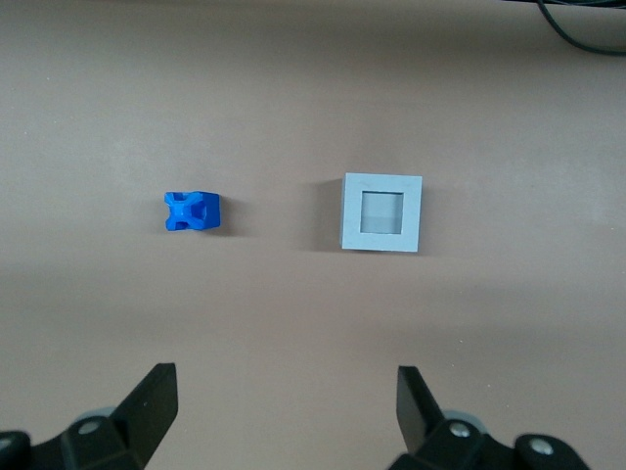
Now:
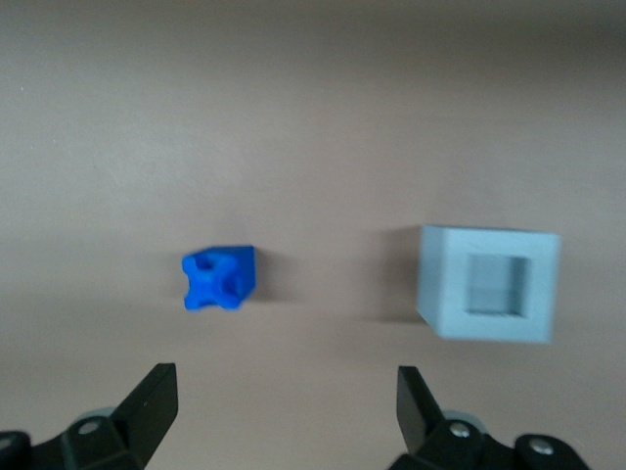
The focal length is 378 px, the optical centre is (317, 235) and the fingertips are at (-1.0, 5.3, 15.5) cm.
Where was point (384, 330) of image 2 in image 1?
[316, 257]
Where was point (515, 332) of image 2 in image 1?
[394, 244]
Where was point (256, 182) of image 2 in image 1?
[221, 147]
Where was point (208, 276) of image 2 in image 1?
[182, 205]
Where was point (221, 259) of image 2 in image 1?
[192, 194]
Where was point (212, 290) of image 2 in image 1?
[185, 214]
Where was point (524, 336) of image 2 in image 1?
[400, 247]
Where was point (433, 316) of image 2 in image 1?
[341, 237]
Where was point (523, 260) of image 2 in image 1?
[400, 196]
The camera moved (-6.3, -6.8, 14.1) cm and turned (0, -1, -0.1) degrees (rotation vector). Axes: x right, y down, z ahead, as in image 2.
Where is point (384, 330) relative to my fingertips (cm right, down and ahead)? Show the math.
In image 1: (316, 257)
Lens distortion: small
Without the rotation = (316, 257) rotated by (0, 1, 0.1) degrees = (323, 257)
Shift in y = 257 - 330 = -73 px
Pixels from centre = 257 - 235 = 22 px
Depth = (focal length * move down - pixels from centre * move ahead) / shift = (378 * (-6.8) - 22 * 14.1) / (-73) = (-2570.4 - 310.2) / (-73) = -2880.6 / (-73) = 39.5 cm
Right of the camera = (x - centre x) * depth / focal length = (384 - 317) * 39.5 / 378 = 7.0 cm
Down from the camera = (y - centre y) * depth / focal length = (330 - 235) * 39.5 / 378 = 9.9 cm
Offset = (right, down, depth) - fingertips = (7.0, 9.9, 39.5) - (-1.0, 5.3, 15.5) = (8.0, 4.6, 24.0) cm
Is that point where the fingertips would close? no
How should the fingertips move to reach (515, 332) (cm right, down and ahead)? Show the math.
In image 1: (394, 244)
Lens distortion: small
Without the rotation = (394, 244) rotated by (0, 1, 0.1) degrees = (401, 244)
Shift in x = 401 - 515 = -114 px
Pixels from centre = 401 - 317 = 84 px
Depth = (focal length * move right - pixels from centre * move ahead) / shift = (378 * (-6.3) - 84 * 14.1) / (-114) = (-2381.4 - 1184.4) / (-114) = -3565.8 / (-114) = 31.3 cm
Right of the camera ~ 16.6 cm
Down from the camera ~ 8.1 cm
Offset = (right, down, depth) - fingertips = (16.6, 8.1, 31.3) - (-1.0, 5.3, 15.5) = (17.6, 2.8, 15.8) cm
Is that point where the fingertips would close? no
